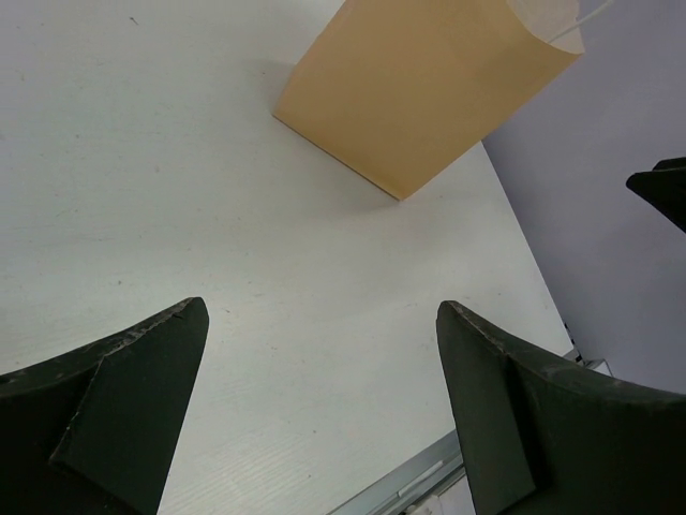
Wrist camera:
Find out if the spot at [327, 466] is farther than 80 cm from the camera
no

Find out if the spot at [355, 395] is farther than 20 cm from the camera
yes

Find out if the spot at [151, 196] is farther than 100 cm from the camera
no

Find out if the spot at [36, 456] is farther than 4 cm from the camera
yes

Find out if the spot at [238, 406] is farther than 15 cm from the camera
yes

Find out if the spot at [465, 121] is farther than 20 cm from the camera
yes

